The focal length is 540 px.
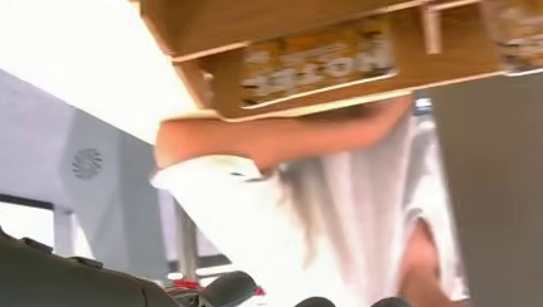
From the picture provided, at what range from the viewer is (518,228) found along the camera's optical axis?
1.011ft

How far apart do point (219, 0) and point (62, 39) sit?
0.24 metres

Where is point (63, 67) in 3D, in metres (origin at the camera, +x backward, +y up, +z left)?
(-0.447, 0.068, 0.164)

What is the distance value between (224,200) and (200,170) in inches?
1.70

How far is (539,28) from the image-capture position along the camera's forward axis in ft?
0.54

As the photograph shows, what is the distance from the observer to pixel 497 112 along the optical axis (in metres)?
0.34

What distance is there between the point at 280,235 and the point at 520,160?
342 mm

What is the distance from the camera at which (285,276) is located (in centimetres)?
63.9

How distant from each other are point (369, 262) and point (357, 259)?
0.02 meters

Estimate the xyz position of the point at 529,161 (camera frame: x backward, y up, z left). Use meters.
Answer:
(-0.323, -0.005, -0.160)

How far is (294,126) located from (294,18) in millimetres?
452

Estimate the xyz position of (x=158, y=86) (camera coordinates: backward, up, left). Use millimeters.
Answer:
(-501, 60, 100)

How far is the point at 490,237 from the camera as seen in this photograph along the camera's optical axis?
311 mm

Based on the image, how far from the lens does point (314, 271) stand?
0.64m

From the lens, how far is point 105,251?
1.38 m

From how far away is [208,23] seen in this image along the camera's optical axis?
0.20 metres

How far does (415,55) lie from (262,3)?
59 mm

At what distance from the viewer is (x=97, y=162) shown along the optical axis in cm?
143.0
